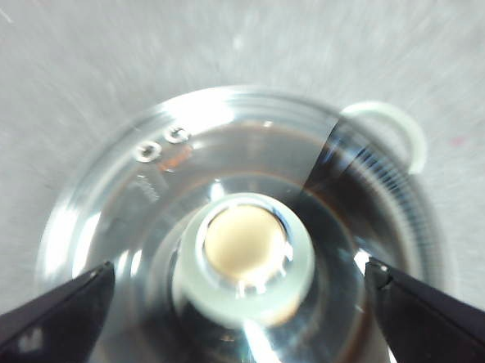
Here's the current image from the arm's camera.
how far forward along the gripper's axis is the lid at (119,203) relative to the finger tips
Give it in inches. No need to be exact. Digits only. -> 5
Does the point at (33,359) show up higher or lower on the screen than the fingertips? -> lower
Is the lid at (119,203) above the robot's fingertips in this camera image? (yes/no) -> yes
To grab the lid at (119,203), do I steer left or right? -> left
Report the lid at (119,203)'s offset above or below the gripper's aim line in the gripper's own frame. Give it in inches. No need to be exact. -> down: 1
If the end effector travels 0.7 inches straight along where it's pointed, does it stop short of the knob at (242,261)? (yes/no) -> yes
